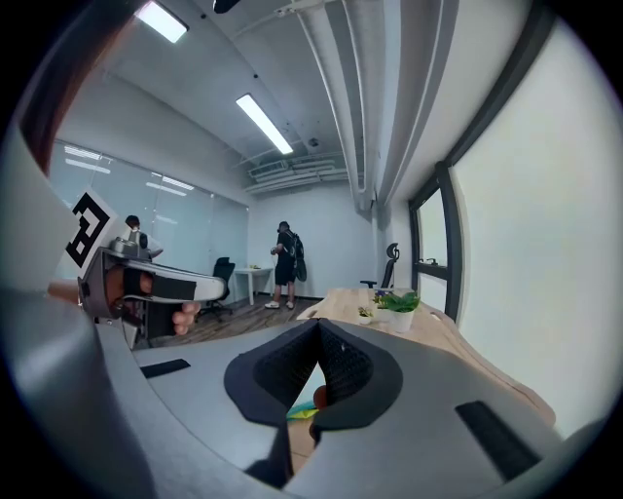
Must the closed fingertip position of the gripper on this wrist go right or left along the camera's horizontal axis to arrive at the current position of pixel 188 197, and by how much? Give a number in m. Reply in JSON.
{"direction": "left", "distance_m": 2.443}

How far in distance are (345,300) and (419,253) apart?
51.97 inches

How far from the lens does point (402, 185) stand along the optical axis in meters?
1.390

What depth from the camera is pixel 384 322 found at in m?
0.624

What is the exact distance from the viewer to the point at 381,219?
8.590 feet

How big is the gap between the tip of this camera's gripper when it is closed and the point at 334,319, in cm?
69.4

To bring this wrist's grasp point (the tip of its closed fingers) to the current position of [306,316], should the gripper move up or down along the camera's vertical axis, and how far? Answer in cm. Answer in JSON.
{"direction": "down", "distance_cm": 32.4}

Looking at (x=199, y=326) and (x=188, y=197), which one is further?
(x=188, y=197)

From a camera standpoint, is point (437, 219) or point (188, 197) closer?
point (437, 219)

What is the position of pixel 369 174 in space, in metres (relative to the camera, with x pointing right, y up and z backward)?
(0.624, 0.885, -1.627)

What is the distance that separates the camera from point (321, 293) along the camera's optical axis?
3226 millimetres

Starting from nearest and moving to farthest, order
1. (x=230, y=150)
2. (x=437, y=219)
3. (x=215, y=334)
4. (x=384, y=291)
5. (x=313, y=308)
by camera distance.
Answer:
(x=384, y=291) < (x=313, y=308) < (x=437, y=219) < (x=215, y=334) < (x=230, y=150)

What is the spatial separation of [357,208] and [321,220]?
84.8 cm

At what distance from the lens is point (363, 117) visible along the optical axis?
0.821 meters

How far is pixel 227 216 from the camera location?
3103mm

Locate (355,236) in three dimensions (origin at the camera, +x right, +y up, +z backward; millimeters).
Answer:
(802, 242, -3061)

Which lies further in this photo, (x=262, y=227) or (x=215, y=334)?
(x=262, y=227)

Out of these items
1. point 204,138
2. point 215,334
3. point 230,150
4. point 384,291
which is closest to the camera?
point 384,291

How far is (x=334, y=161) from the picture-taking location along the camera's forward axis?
2772 mm

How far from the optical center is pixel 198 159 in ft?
6.976

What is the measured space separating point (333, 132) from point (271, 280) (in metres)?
3.607

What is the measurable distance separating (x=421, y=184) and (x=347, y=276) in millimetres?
2222

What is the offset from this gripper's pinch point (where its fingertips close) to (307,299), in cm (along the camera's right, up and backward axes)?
(-25.4, -118.5, -327.1)

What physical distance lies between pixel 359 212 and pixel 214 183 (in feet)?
10.483

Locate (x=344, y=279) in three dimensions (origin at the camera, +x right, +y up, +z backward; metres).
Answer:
(0.557, -0.674, -3.074)

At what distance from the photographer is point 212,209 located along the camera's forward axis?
8.916 feet

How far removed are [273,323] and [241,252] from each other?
210.0 cm
